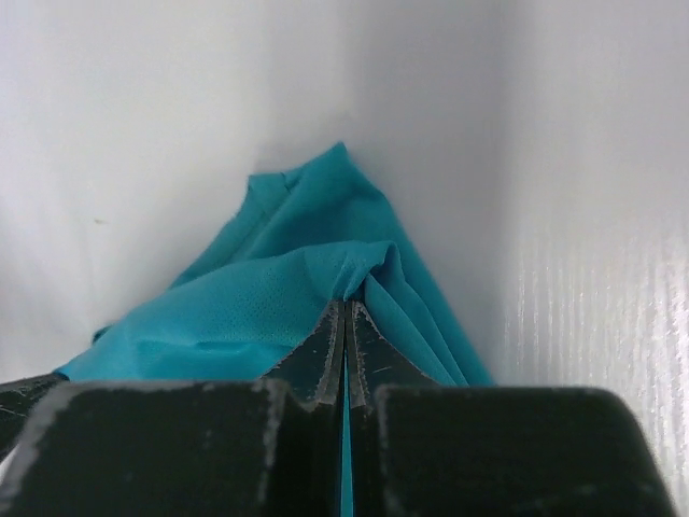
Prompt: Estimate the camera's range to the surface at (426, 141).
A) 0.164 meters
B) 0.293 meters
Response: A) 0.164 meters

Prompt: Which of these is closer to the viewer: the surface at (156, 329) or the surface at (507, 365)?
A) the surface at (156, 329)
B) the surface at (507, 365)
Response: B) the surface at (507, 365)

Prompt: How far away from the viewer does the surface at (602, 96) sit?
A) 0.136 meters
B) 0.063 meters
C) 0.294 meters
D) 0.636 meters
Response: A) 0.136 meters

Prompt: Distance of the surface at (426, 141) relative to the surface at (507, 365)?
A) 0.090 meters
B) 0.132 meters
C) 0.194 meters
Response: A) 0.090 meters

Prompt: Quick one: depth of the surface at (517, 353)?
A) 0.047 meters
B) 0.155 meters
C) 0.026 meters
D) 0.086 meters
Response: B) 0.155 meters

